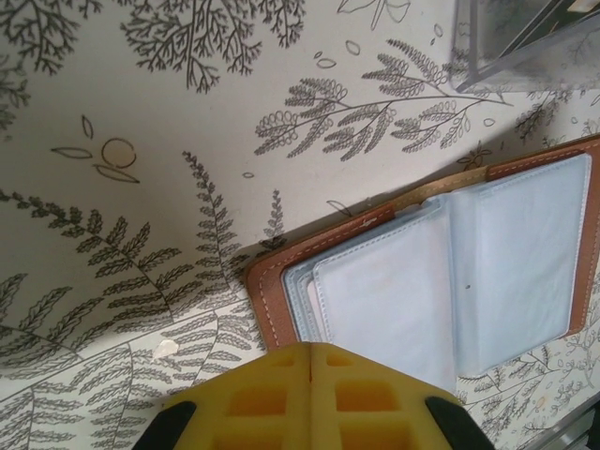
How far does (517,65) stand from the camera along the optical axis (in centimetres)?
13.6

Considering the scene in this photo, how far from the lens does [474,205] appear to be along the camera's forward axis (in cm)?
13.6

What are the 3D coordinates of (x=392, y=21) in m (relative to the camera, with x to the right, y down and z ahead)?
(0.028, -0.063, 0.112)

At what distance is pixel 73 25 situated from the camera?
0.253 ft

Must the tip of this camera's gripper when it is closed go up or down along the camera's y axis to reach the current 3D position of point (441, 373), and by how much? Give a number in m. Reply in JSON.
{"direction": "down", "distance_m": 0.030}

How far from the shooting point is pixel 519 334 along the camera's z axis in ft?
0.562

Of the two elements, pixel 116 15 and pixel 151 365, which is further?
pixel 151 365

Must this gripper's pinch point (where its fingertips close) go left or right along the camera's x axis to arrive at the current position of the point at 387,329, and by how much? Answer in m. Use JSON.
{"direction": "right", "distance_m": 0.030}

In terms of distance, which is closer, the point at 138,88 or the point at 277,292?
the point at 138,88

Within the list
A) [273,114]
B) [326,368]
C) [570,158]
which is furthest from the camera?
[570,158]

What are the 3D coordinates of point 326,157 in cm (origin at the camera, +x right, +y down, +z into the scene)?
(0.7, -2.1, 11.5)

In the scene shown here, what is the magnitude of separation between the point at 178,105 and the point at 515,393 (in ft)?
0.834

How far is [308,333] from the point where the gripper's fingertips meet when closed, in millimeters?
29

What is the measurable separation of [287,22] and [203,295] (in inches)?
3.18

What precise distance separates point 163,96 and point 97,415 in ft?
0.302

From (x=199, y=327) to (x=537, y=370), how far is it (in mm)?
229

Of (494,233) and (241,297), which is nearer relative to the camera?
(241,297)

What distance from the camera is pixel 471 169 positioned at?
14.8cm

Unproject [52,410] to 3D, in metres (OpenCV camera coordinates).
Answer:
(-0.068, 0.050, 0.098)

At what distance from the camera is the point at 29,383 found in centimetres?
9.4

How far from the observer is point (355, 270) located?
0.121 metres

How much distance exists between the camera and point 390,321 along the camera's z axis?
13.4cm

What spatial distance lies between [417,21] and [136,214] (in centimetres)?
10.4

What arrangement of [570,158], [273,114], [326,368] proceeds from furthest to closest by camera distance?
[570,158], [273,114], [326,368]

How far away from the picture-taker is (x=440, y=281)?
0.140 metres

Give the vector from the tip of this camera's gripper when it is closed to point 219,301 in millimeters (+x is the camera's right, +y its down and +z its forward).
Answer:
(-27, -11, 19)

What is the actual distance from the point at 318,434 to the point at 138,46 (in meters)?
0.088
